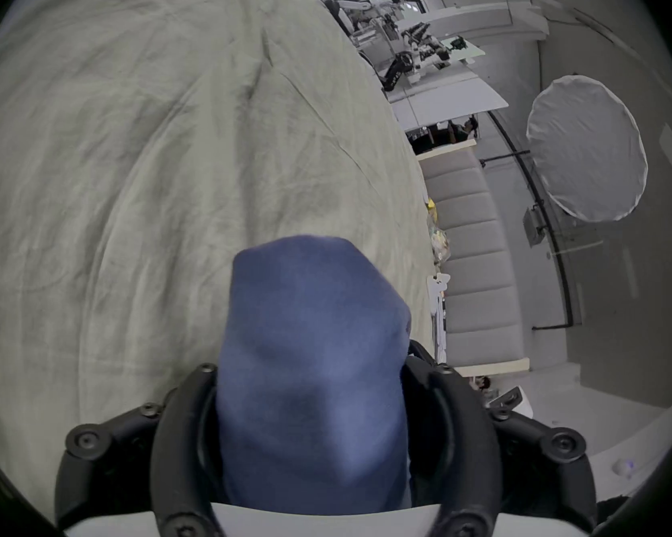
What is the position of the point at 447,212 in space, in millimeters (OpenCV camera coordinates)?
(556, -272, 1036)

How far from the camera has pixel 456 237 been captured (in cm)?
98.2

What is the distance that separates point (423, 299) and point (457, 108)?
2.906 m

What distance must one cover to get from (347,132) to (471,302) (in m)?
0.904

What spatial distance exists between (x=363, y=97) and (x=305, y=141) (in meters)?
0.368

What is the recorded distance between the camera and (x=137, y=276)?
0.055m

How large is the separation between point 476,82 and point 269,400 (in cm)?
391.0

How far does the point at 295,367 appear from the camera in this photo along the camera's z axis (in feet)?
0.220

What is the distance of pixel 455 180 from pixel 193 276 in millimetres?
1277

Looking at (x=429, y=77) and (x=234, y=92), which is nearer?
(x=234, y=92)

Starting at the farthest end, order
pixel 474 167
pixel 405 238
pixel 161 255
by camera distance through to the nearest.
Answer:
pixel 474 167, pixel 405 238, pixel 161 255

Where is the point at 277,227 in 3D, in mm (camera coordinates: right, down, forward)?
(-32, -22, 122)

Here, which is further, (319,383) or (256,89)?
(256,89)

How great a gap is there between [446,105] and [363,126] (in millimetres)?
3030

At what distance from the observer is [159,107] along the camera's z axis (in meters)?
0.060

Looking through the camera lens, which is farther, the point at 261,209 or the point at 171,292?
the point at 261,209

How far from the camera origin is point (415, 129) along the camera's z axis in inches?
93.37

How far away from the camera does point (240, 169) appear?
3.97 inches

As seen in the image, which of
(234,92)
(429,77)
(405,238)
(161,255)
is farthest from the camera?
(429,77)

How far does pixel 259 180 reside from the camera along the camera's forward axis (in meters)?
0.113

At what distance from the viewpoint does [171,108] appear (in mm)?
65

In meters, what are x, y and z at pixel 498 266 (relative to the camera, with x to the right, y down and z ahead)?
(0.718, -0.001, 0.849)

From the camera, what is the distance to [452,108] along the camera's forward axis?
217.3 cm
